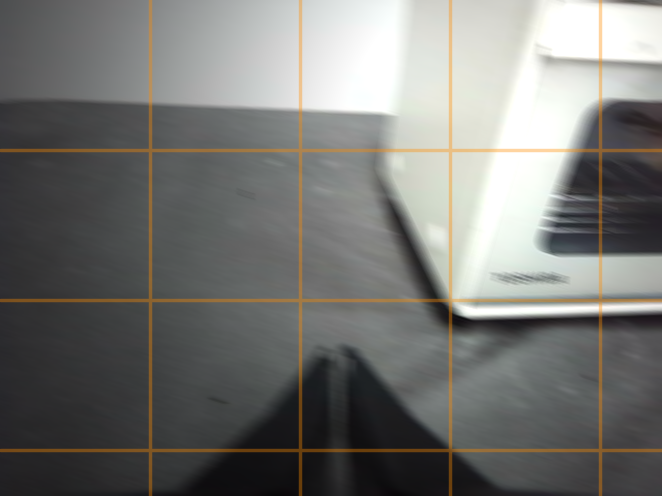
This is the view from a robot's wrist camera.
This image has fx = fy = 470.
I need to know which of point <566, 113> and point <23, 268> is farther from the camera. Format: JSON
{"result": "point <23, 268>"}
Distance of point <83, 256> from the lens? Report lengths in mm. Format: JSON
{"result_mm": 354}
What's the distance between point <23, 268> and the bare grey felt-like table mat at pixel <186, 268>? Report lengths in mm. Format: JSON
{"result_mm": 112}
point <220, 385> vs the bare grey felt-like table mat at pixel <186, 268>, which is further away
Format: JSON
{"result": "bare grey felt-like table mat at pixel <186, 268>"}
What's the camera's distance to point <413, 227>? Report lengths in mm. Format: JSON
{"result_mm": 362}
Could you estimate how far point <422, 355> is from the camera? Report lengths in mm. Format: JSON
{"result_mm": 291}
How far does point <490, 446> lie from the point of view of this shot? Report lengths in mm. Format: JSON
{"result_mm": 240}
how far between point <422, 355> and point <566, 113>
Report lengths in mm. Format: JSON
{"result_mm": 158}
